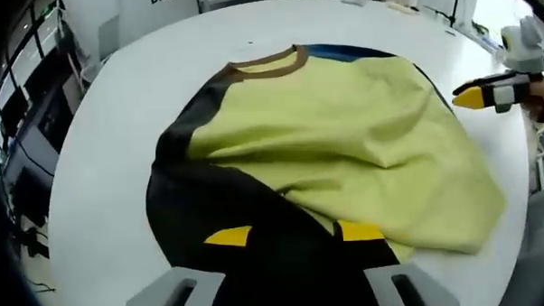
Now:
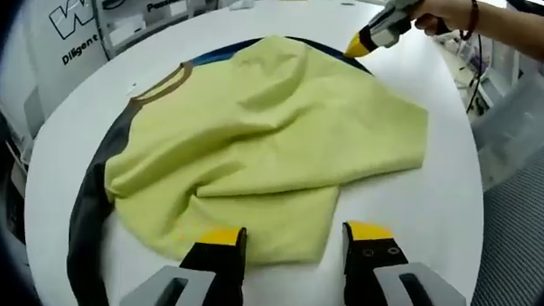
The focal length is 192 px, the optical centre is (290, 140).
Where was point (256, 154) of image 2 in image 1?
[348, 201]
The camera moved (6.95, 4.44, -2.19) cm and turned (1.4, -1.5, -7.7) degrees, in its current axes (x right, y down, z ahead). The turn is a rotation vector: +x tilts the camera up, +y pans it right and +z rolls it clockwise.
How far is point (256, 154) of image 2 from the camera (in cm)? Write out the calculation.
Match in image 1: (348, 201)
Lens distortion: small
With the camera's turn undone = (348, 201) rotated by (-1.4, 1.5, 7.7) degrees = (345, 214)
Parallax in x = 345 - 256 = 89 px
Pixels from centre = 345 - 290 = 55 px
Depth = (focal length * move right - pixels from centre * move ahead) / parallax = (192 * 6.95 - 55 * (-2.19)) / 89 = (1334.4 - (-120.45)) / 89 = 1454.85 / 89 = 16.3 cm
